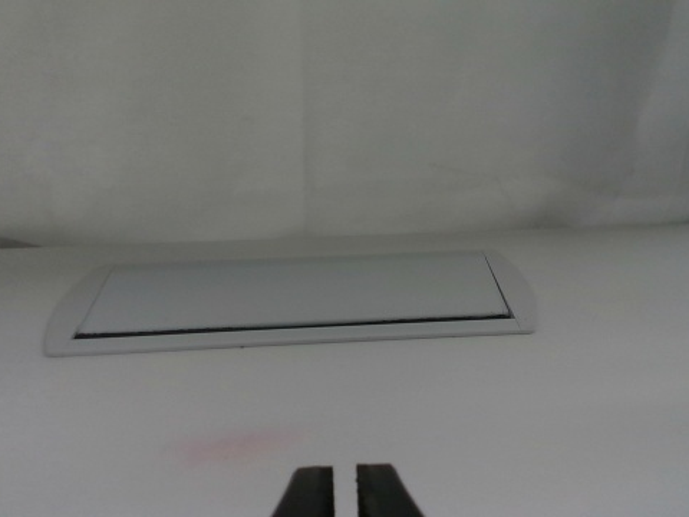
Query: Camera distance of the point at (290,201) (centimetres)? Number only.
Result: 56.9
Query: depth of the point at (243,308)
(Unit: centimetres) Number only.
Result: 47.0
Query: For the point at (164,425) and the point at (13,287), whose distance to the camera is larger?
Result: point at (13,287)
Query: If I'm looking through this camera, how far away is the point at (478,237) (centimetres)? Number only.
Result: 57.2
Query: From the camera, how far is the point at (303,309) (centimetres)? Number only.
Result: 46.6
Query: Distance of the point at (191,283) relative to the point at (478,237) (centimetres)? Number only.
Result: 24.8
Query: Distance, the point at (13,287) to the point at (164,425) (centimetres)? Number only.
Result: 22.4
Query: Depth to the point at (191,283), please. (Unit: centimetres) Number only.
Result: 50.2
